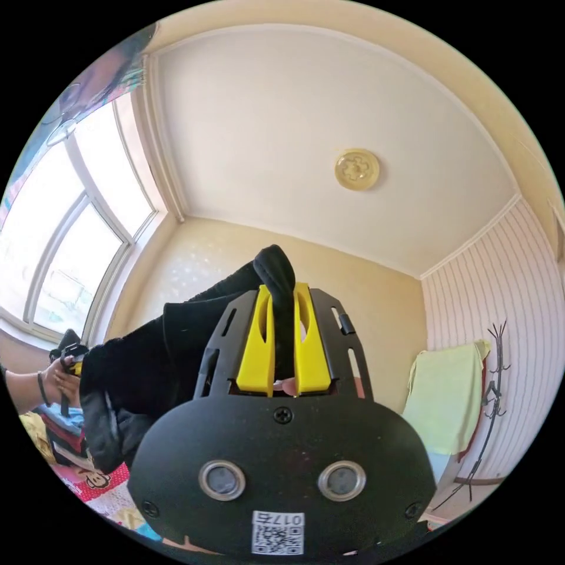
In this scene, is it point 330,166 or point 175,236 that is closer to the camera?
point 330,166

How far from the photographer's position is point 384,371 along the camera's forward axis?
134.6 centimetres

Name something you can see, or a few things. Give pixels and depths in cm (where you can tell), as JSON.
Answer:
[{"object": "window", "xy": [70, 235]}, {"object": "round ceiling lamp", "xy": [357, 169], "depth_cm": 110.7}, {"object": "coat stand", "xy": [498, 404]}, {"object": "pants", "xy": [177, 347]}]

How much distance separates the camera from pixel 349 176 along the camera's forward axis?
3.900 ft

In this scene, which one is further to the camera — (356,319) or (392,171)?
(356,319)

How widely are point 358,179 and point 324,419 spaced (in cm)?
165.1

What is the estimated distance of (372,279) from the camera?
177.4 cm

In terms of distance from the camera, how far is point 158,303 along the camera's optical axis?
1.503 m

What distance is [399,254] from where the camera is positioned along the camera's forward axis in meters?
1.672

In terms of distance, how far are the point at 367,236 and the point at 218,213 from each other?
1.877 metres

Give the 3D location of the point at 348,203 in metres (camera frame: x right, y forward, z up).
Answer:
(0.657, 1.419, 0.829)

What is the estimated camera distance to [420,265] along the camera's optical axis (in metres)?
1.660

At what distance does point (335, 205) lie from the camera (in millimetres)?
1488

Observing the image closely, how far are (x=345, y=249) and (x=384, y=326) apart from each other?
3.292 ft

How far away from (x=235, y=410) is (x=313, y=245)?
199.7 centimetres

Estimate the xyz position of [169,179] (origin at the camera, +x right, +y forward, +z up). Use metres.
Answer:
(-1.282, 1.374, 1.237)

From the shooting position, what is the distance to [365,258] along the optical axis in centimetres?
188.7
